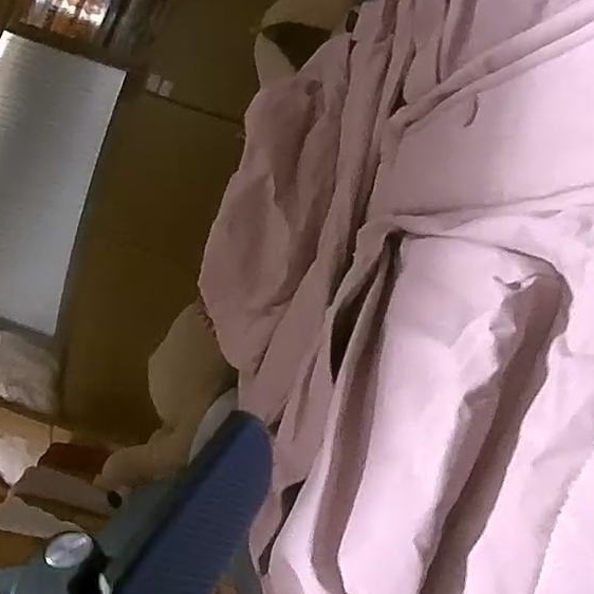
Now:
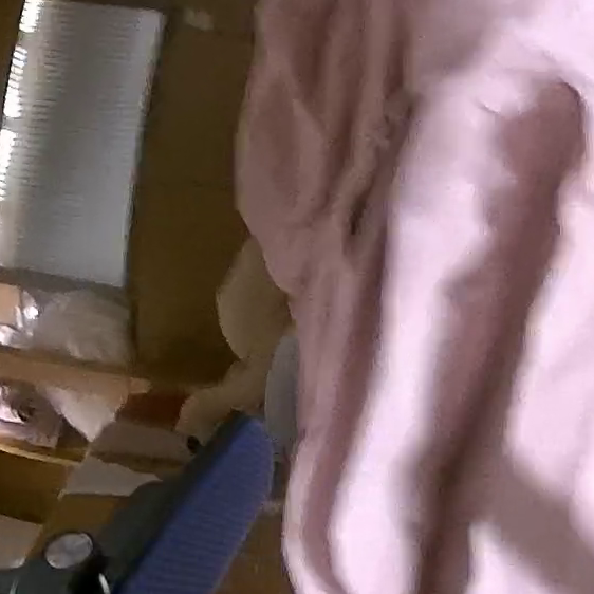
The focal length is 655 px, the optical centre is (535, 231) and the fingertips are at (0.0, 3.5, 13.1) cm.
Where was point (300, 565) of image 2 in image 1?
[311, 578]
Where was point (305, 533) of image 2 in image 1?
[319, 556]
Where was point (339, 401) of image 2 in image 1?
[337, 458]
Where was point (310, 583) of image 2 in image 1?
[320, 593]
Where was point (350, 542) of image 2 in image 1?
[366, 561]
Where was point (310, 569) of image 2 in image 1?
[321, 581]
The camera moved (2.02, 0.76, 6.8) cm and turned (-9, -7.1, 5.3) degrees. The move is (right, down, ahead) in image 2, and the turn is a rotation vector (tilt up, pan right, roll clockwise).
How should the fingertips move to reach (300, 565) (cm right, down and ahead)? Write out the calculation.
In image 1: (311, 578)
Lens distortion: large, but it has little effect on this depth
Without the rotation = (311, 578) rotated by (9, 7.1, -5.3) degrees = (435, 461)
Disparity in x = 435 - 300 = 135 px
Pixels from centre = 435 - 535 = -100 px
Depth = (focal length * move right - pixels from centre * move ahead) / disparity = (655 * 2.02 - (-100) * 6.8) / 135 = (1323.1 - (-680)) / 135 = 2003.1 / 135 = 14.8 cm
Right of the camera ≈ -6.2 cm
Down from the camera ≈ 8.8 cm
From the fingertips = (right, down, depth) - fingertips = (-6.2, 8.8, 14.8) - (0.0, 3.5, 13.1) = (-6.2, 5.3, 1.7) cm
Would closing now pinch that exact spot? no
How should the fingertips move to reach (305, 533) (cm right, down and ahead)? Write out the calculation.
In image 1: (319, 556)
Lens distortion: large, but it has little effect on this depth
Without the rotation = (319, 556) rotated by (9, 7.1, -5.3) degrees = (440, 442)
Disparity in x = 440 - 305 = 135 px
Pixels from centre = 440 - 535 = -95 px
Depth = (focal length * move right - pixels from centre * move ahead) / disparity = (655 * 2.02 - (-95) * 6.8) / 135 = (1323.1 - (-646)) / 135 = 1969.1 / 135 = 14.6 cm
Right of the camera ≈ -5.8 cm
Down from the camera ≈ 7.7 cm
From the fingertips = (right, down, depth) - fingertips = (-5.8, 7.7, 14.6) - (0.0, 3.5, 13.1) = (-5.8, 4.2, 1.5) cm
Would closing now pinch that exact spot? no
